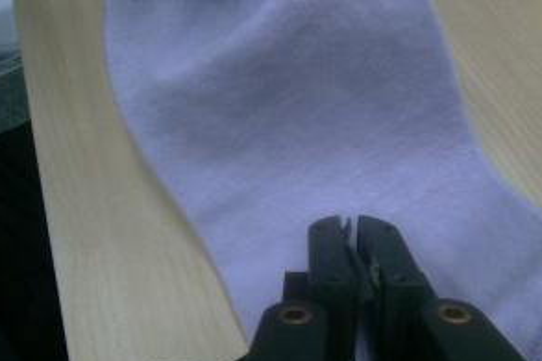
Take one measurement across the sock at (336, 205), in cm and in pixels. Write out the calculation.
Physical size ≈ 9.2 cm
Edge pixels: (226, 286), (465, 111)
Apparent size = √((465 − 226)² + (286 − 111)²) = 296 px
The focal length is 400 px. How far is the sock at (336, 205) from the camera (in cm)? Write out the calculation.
Distance from the camera = focal length × physical size ÷ apparent size = 400 × 9.2 ÷ 296 = 12.4 cm
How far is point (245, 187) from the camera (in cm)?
11.6
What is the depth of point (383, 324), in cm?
7.1
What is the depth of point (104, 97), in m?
0.151
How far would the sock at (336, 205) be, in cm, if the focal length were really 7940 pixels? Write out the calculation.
Distance from the camera = focal length × physical size ÷ apparent size = 7940 × 9.2 ÷ 296 = 246.8 cm
